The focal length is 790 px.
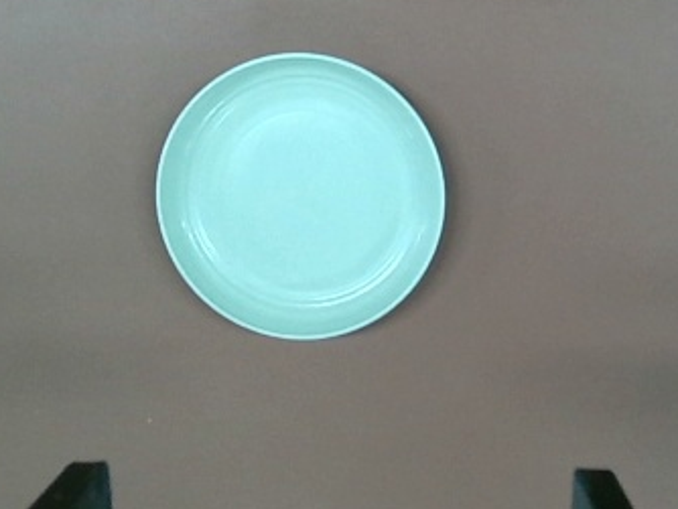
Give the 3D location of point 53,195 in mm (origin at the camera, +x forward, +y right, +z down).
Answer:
(587, -207, -44)

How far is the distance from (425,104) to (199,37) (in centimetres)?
16.5

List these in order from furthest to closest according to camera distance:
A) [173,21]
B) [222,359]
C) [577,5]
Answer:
1. [222,359]
2. [173,21]
3. [577,5]

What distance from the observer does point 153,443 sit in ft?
2.032

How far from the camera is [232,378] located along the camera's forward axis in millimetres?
601

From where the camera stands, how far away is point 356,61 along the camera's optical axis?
1.774 ft

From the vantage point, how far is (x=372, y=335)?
0.581m

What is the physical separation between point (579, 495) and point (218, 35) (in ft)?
1.537

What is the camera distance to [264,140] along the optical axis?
0.554 metres

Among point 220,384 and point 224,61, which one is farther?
point 220,384

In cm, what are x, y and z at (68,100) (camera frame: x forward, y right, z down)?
(57.1, -19.3, -11.1)

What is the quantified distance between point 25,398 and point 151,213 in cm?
17.7

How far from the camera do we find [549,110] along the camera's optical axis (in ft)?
1.745

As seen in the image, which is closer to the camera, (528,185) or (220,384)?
(528,185)

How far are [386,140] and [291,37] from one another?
0.322ft

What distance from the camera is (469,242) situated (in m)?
0.558

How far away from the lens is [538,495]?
59.2 cm

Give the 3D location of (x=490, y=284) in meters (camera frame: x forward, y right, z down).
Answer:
(0.563, 0.109, 0.021)

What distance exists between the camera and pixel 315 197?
0.559m

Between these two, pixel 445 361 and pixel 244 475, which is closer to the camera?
pixel 445 361

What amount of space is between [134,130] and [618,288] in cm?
36.4

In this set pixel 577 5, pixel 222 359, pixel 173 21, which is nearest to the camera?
pixel 577 5

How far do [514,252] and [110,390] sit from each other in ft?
1.048
